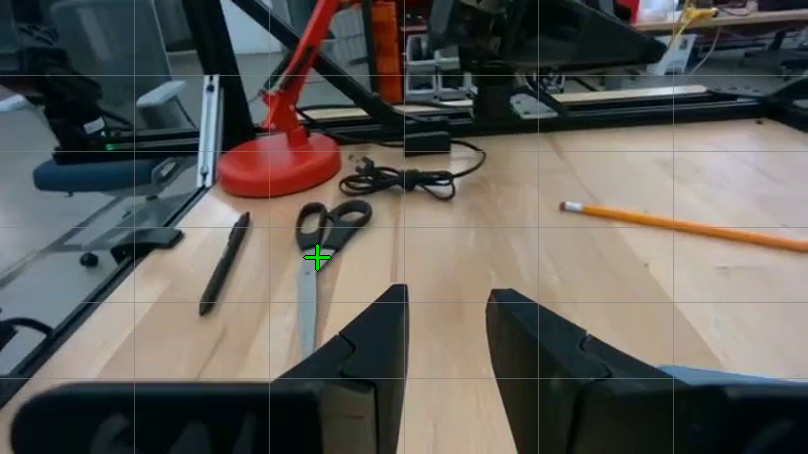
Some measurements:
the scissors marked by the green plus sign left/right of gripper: Left.
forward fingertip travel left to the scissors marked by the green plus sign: 21 centimeters.
